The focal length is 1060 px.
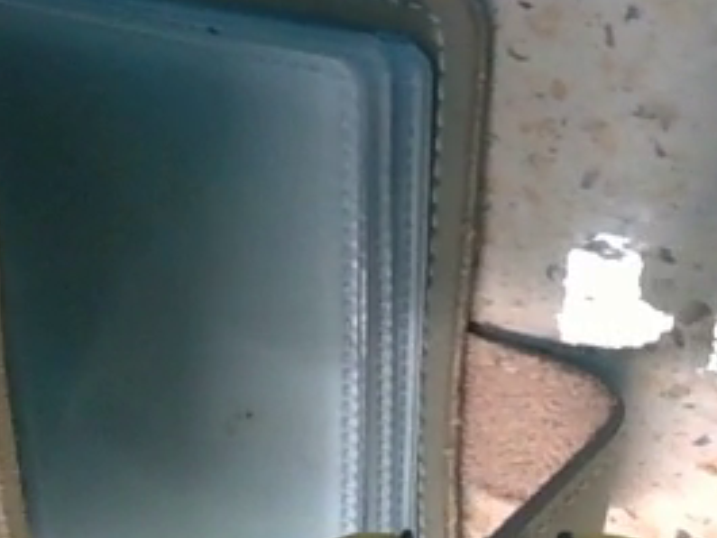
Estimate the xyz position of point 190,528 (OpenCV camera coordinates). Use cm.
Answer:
(-2.1, 3.3, 14.2)

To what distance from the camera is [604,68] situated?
4.03 inches

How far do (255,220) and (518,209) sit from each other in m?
0.03

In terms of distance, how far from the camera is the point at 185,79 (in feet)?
0.37

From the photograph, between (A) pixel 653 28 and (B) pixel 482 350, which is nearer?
(A) pixel 653 28

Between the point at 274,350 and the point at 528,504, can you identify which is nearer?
the point at 528,504

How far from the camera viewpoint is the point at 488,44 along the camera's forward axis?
0.11m

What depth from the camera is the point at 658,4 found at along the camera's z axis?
0.318 feet

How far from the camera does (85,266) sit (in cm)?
13.2

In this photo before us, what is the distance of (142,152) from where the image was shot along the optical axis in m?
0.12

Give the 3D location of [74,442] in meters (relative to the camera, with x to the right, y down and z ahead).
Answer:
(-0.037, 0.023, 0.146)

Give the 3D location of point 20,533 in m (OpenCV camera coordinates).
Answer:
(-0.042, 0.033, 0.141)

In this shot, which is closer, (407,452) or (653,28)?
(653,28)

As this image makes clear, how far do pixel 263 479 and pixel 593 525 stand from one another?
4.0 centimetres

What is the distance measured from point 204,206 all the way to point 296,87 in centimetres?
1.9

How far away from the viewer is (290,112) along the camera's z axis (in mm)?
109

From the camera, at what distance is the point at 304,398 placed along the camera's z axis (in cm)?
12.4

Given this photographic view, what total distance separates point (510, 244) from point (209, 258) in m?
0.03

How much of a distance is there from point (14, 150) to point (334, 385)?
0.05 m

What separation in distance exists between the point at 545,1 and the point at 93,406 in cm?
7.9

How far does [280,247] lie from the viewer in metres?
0.12
